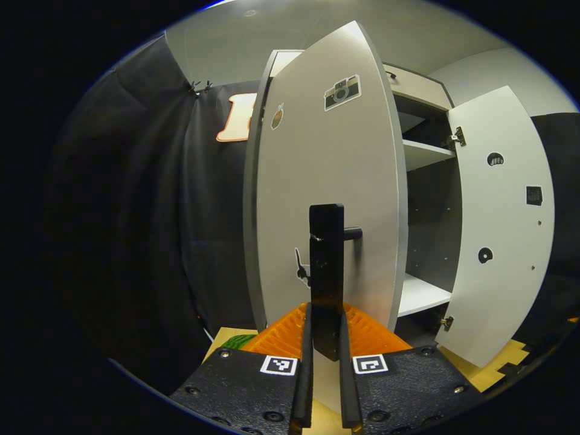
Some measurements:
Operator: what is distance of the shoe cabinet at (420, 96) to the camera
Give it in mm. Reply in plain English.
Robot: The picture puts the shoe cabinet at (420, 96) at a depth of 326 millimeters.
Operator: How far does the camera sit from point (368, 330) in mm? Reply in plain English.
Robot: The camera sees point (368, 330) at a depth of 85 millimeters.
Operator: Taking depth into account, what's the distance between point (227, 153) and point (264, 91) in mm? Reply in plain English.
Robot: The distance from point (227, 153) to point (264, 91) is 479 millimeters.
